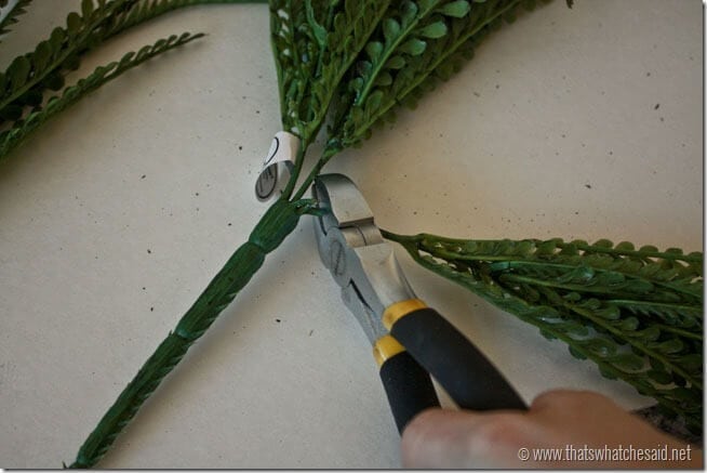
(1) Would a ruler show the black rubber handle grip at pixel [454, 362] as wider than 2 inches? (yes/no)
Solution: no
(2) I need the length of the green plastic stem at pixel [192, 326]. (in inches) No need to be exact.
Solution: 7 inches
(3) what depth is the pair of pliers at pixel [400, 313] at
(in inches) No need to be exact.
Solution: 20 inches
